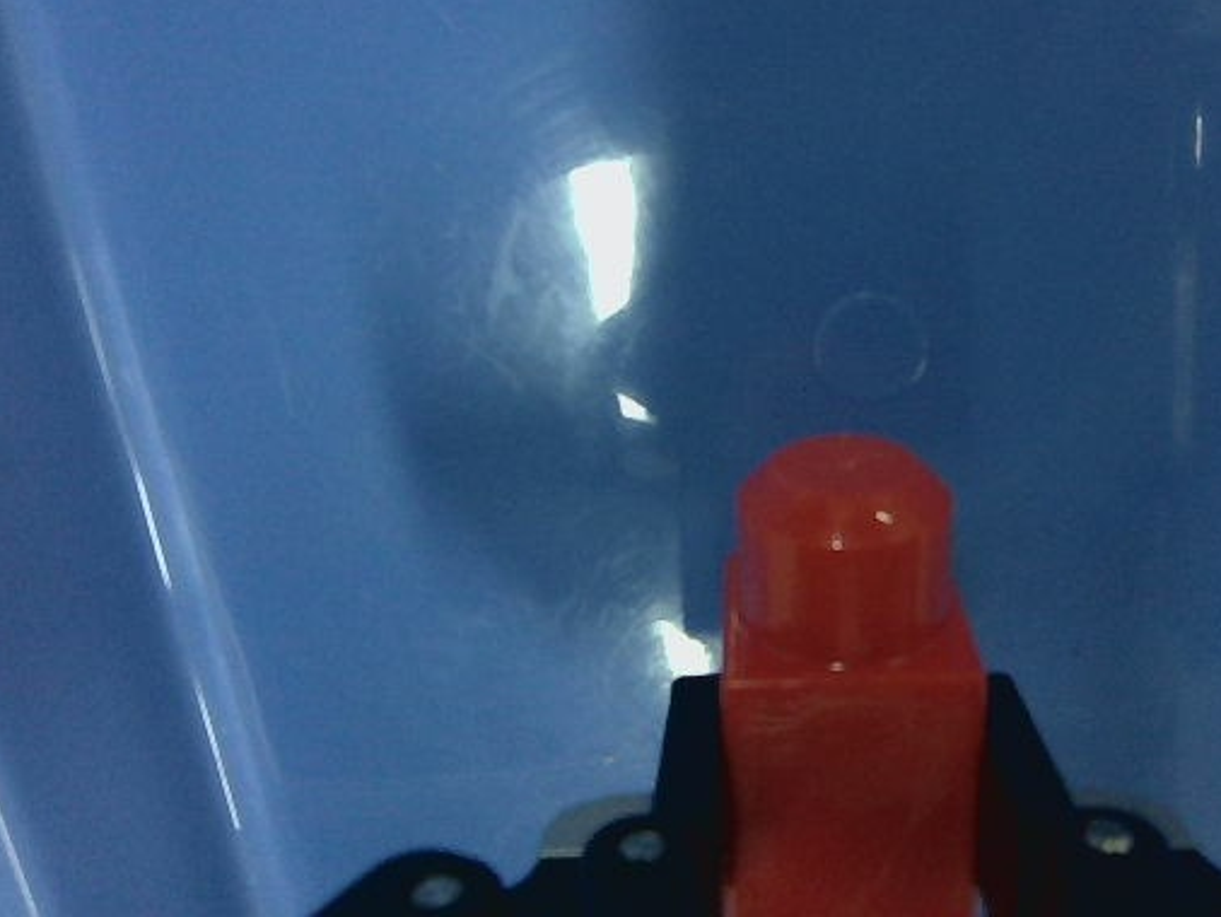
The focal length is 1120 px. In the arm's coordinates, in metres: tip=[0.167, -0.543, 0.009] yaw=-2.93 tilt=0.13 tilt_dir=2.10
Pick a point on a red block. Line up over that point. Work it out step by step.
Red block: pixel (845, 727)
Going straight down, the gripper lands at: (831, 693)
Offset right in the picture: about -0.002 m
Offset up in the picture: about 0.019 m (measured parallel to the ground, though from here the point appears below the landing spot)
Picture right, in the arm's axes = (cos(yaw), sin(yaw)) = (cos(-2.93), sin(-2.93)) = (-0.978, -0.210)
Picture up, in the arm's axes = (-sin(yaw), cos(yaw)) = (0.210, -0.978)
Move = offset right * picture right + offset up * picture up = -0.002 * (-0.978, -0.210) + 0.019 * (0.210, -0.978) = (0.006, -0.018) m
Goal = tip + move = (0.167, -0.543) + (0.006, -0.018) = (0.173, -0.561) m
Distance to move = sqrt(0.006^2 + (-0.018)^2) = 0.019 m
Lined up before moving (within 0.02 m)? 0.019 < 0.02, so yes
